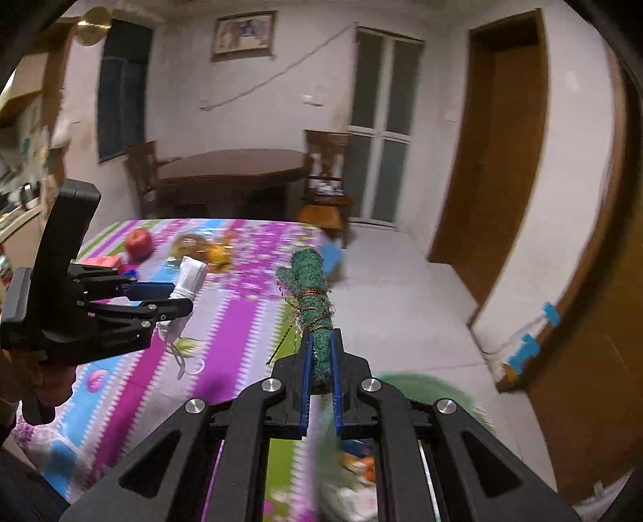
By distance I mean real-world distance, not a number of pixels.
The Euclidean distance from pixel (x=245, y=177) to pixel (x=438, y=375) measures 1437 millimeters.
The straight-line distance between pixel (x=259, y=268) and pixel (x=495, y=318) is 1351 millimeters.
Pixel (x=474, y=255) and pixel (x=245, y=177) differ in depth, and the closer of them is pixel (x=245, y=177).
The camera sees pixel (x=438, y=375) at a depth of 1129 millimeters.
Taking depth into account, pixel (x=474, y=255) and pixel (x=474, y=218) are 302 millimeters apart.
Of the two, pixel (x=495, y=318) and pixel (x=259, y=268), the one nearest the camera is pixel (x=259, y=268).
Pixel (x=474, y=218) has a depth from the camera of 1707 millimeters.
The range from the camera to pixel (x=481, y=223) is 1607 millimeters.
